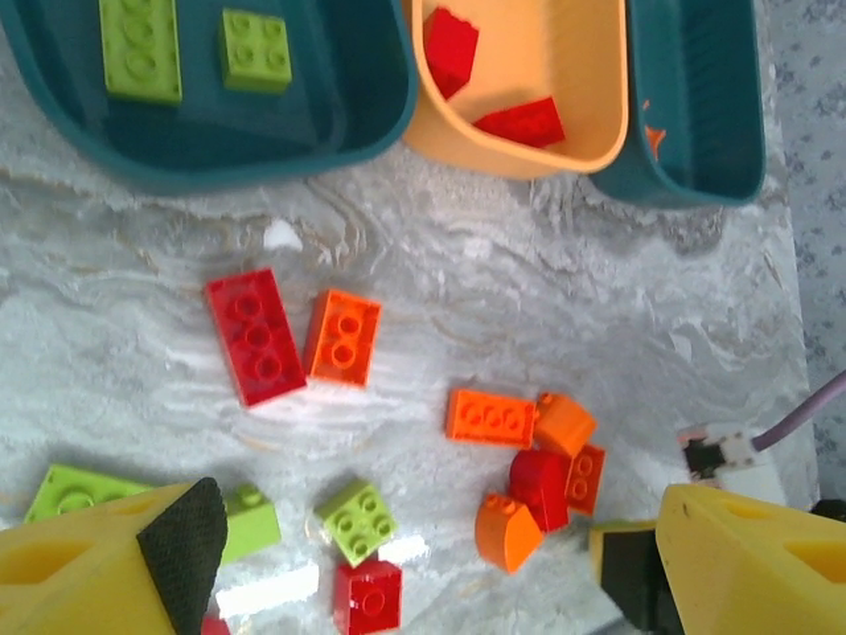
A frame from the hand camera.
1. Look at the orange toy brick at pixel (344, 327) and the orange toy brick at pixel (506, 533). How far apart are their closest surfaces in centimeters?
11.9 cm
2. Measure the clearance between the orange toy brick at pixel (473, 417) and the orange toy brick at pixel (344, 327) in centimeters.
6.3 cm
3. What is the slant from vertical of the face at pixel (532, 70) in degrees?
87 deg
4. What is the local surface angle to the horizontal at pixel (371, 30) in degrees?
84 deg
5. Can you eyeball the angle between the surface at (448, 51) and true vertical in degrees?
86 deg
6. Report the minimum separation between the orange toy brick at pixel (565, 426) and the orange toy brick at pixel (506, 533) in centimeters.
4.3 cm
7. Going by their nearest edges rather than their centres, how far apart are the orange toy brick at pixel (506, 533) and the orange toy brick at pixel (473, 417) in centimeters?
3.0 cm
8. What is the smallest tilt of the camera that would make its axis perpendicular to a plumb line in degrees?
60 deg
